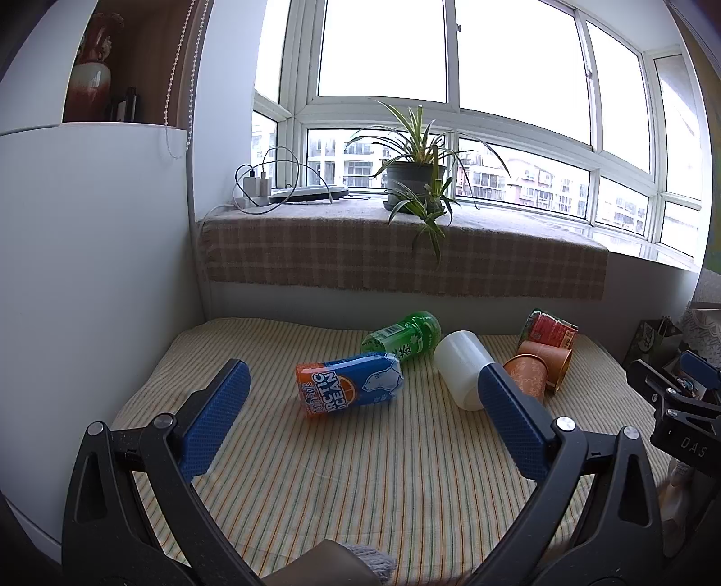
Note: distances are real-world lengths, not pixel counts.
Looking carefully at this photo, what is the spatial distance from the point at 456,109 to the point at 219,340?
4.182 ft

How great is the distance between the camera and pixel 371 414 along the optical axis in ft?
1.049

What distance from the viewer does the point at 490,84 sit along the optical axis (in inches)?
38.79

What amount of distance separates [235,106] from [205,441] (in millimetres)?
775

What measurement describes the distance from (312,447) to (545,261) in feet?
1.777

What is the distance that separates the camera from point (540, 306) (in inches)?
20.65

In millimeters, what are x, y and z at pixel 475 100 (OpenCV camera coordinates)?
(544, -880, 1029)

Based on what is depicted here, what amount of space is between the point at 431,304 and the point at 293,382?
0.305 metres

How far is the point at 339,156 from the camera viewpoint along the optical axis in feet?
3.899

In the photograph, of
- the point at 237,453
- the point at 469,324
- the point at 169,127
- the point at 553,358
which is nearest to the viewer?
the point at 237,453

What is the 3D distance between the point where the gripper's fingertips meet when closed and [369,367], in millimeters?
196

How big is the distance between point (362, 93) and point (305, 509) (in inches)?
54.16

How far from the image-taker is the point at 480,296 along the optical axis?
0.525 m

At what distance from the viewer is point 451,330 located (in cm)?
55.1

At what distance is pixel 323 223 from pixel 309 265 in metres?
0.085

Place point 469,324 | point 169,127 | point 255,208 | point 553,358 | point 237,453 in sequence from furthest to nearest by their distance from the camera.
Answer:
point 255,208 → point 469,324 → point 169,127 → point 553,358 → point 237,453

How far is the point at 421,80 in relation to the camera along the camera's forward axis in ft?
3.281

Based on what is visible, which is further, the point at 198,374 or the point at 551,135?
the point at 551,135

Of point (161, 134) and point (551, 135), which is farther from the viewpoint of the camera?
point (551, 135)

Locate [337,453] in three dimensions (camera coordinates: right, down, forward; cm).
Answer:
(-2.6, 18.4, 26.4)

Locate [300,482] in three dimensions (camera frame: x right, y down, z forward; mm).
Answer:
(-61, 199, 224)

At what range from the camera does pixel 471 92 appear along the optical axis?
3.320 ft

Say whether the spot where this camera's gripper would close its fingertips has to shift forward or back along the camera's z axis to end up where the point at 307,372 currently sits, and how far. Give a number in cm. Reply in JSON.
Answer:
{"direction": "forward", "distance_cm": 17.0}

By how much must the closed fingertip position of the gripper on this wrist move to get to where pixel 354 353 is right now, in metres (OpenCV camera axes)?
(-0.010, 0.075, 0.313)

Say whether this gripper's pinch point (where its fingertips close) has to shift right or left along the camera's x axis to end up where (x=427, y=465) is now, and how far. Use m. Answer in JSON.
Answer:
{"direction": "right", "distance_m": 0.072}

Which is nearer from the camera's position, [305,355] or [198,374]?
[198,374]

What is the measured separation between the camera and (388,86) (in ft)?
3.365
